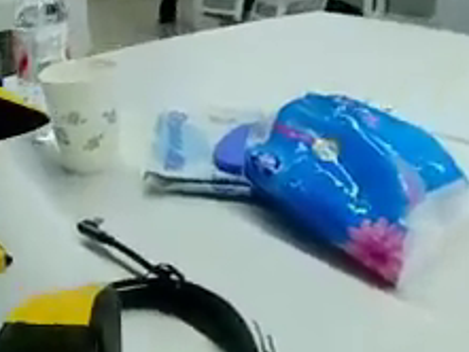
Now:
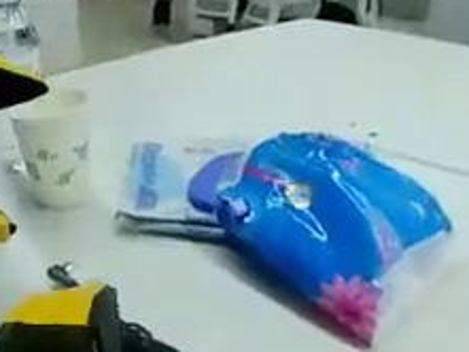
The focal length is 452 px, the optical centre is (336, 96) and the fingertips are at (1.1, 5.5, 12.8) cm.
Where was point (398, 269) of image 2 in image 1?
[422, 211]
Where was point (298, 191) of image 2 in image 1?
[325, 145]
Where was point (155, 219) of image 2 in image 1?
[184, 179]
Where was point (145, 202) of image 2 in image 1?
[172, 165]
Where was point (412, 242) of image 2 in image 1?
[434, 187]
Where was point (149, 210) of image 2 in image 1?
[177, 172]
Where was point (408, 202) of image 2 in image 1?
[429, 157]
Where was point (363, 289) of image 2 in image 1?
[389, 231]
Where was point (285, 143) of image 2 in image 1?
[311, 102]
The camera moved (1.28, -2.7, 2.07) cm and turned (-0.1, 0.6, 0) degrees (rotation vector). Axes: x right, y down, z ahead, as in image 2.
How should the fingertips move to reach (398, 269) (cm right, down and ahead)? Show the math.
Match in image 1: (422, 211)
Lens distortion: too large to triangulate
Estimated depth ≈ 22.2 cm
Right of the camera ≈ 3.3 cm
Down from the camera ≈ 9.0 cm
Offset = (right, down, depth) − fingertips = (3.3, 9.0, 22.2) − (1.1, 5.5, 12.8) = (2.2, 3.5, 9.4) cm
Between the fingers? no
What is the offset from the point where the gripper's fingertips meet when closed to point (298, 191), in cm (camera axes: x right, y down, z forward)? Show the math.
Match in image 1: (325, 145)
Lens distortion: small
Without the rotation = (325, 145) rotated by (0.1, -0.6, 0) degrees = (320, 144)
Shift in y = 144 − 191 = -47 px
Pixels from centre = 144 − 96 = 48 px
Depth = (focal length × move down − pixels from centre × move ahead) / shift = (452 × (-2.7) − 48 × 2.07) / (-47) = (-1220.4 − 99.36) / (-47) = -1319.76 / (-47) = 28.1 cm
Right of the camera ≈ -2.4 cm
Down from the camera ≈ 6.1 cm
Offset = (right, down, depth) − fingertips = (-2.4, 6.1, 28.1) − (1.1, 5.5, 12.8) = (-3.5, 0.6, 15.3) cm
Between the fingers? no
